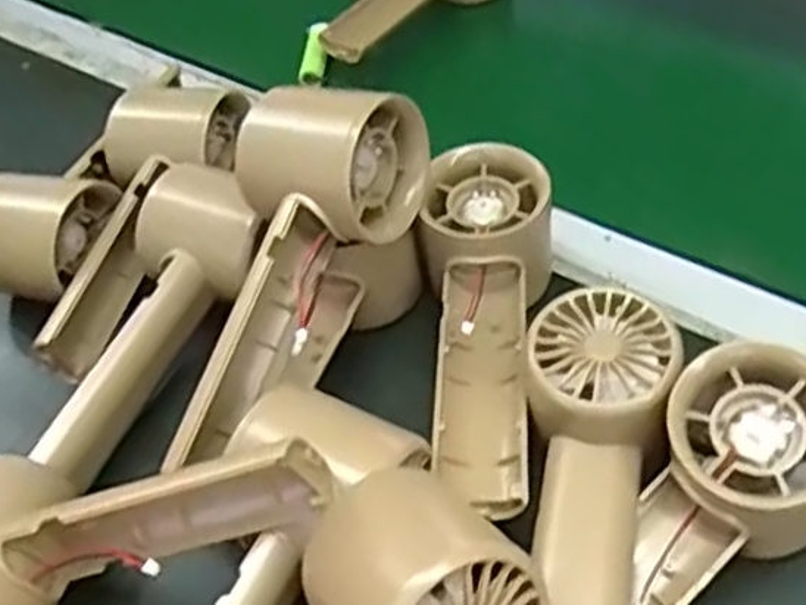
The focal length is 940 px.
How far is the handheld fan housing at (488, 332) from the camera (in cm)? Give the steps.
Endpoints: (488, 141), (488, 519)
True size ≈ 14.7 cm
Size in the image = 519 − 141 = 378 px
Distance = focal length × true size / size in the image = 940 × 14.7 / 378 = 36.6 cm
